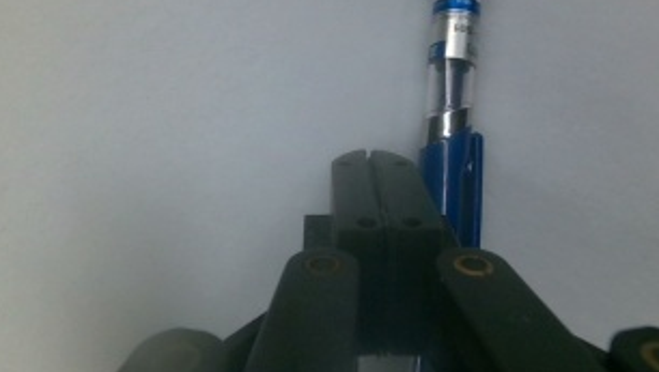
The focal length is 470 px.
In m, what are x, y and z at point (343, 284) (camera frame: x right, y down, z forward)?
(0.002, 0.013, 0.064)

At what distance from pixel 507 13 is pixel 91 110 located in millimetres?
112

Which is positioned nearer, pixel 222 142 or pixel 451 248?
pixel 451 248

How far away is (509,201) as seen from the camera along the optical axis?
11.1 centimetres

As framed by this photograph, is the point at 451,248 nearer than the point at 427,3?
Yes

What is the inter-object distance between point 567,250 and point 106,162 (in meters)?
0.115

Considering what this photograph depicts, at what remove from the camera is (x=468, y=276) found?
0.066 m

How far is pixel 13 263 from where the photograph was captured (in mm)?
119

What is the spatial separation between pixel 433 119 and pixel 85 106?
0.092 metres

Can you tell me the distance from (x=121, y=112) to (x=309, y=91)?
0.165 feet

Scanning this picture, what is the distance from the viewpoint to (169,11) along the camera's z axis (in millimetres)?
126

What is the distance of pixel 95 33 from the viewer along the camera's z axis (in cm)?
12.7

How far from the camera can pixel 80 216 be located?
119mm

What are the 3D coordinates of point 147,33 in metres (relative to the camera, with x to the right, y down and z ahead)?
(-0.050, -0.042, 0.126)

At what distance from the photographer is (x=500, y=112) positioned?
0.114 meters

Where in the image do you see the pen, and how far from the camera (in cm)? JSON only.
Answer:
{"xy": [457, 65], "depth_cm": 11.1}

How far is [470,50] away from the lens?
0.112 metres
